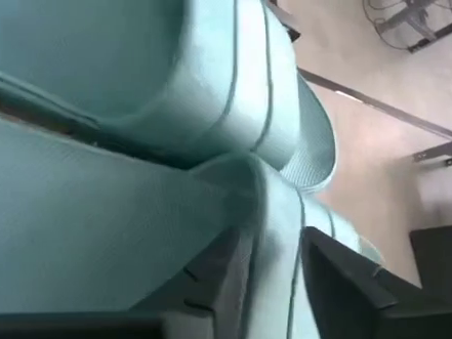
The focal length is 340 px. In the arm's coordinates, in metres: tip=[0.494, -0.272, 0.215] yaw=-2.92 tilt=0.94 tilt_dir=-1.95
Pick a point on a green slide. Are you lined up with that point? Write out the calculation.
Green slide: pixel (270, 246)
Going straight down, the gripper lands at: (279, 239)
Offset right in the picture ≈ -0.006 m
Offset up in the picture ≈ -0.003 m
Picture right, in the arm's axes = (cos(yaw), sin(yaw)) = (cos(-2.92), sin(-2.92)) = (-0.976, -0.220)
Picture up, in the arm's axes = (-sin(yaw), cos(yaw)) = (0.220, -0.976)
Move = offset right × picture right + offset up × picture up = -0.006 × (-0.976, -0.220) + (-0.003) × (0.220, -0.976) = (0.005, 0.004) m
Goal = tip + move = (0.494, -0.272) + (0.005, 0.004) = (0.499, -0.268) m
Distance to move = √(0.005² + 0.004²) = 0.006 m
Lined up (within 0.02 m)? 0.006 < 0.02, so yes
